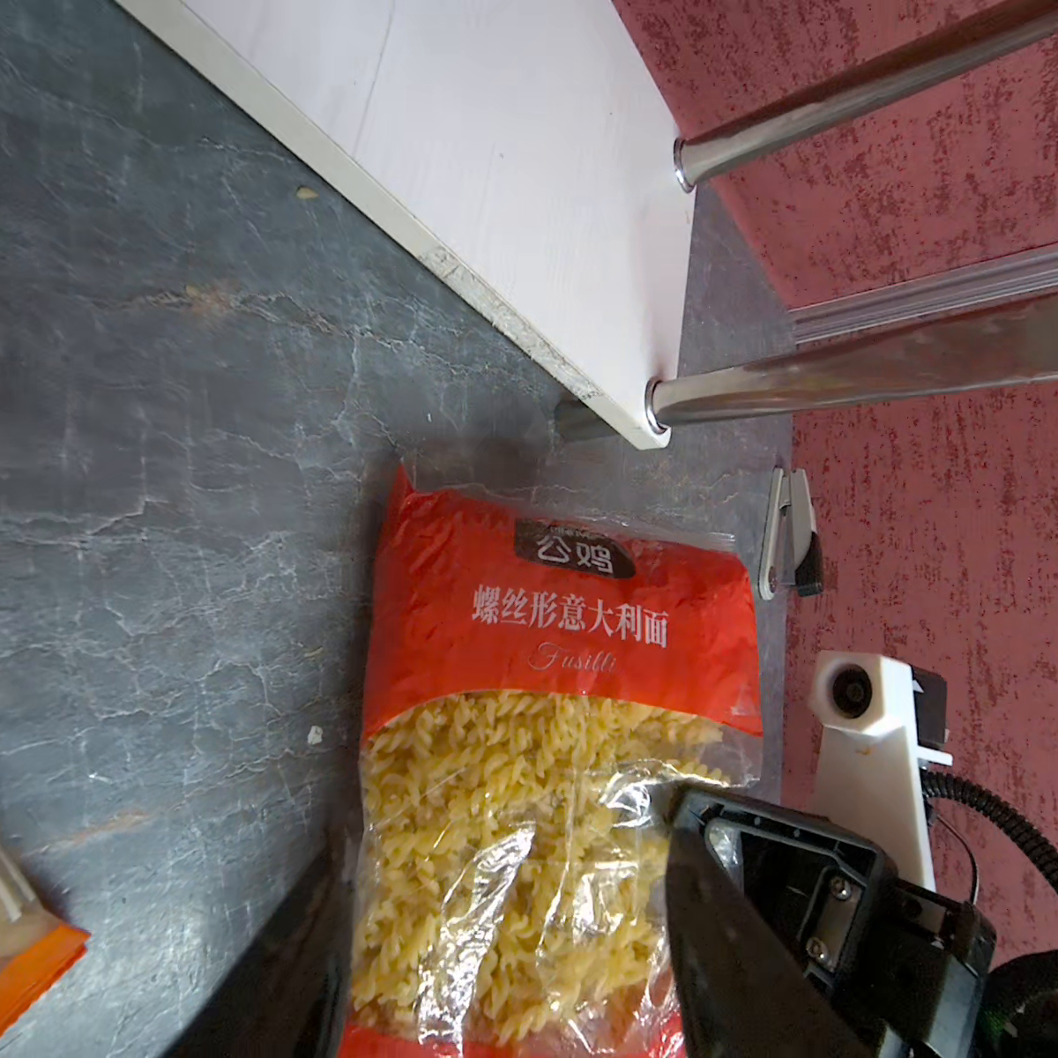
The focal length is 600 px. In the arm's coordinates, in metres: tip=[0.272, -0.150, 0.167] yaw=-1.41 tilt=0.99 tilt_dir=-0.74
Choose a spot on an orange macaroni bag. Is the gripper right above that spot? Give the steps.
Orange macaroni bag: at (561, 674)
Spot straight below the gripper: (135, 721)
Gap right in the picture ≈ 0.099 m
Gap up in the picture ≈ 0.011 m
Picture right, in the arm's axes = (cos(yaw), sin(yaw)) = (cos(-1.41), sin(-1.41)) = (0.160, -0.987)
Picture up, in the arm's axes = (-sin(yaw), cos(yaw)) = (0.987, 0.160)
Move = gap right × picture right + gap up × picture up = 0.099 × (0.160, -0.987) + 0.011 × (0.987, 0.160) = (0.027, -0.096) m
Goal = tip + move = (0.272, -0.150) + (0.027, -0.096) = (0.299, -0.246) m
Distance to move = √(0.027² + (-0.096)²) = 0.100 m
Lined up (within 0.02 m)? 0.100 ≥ 0.02, so no
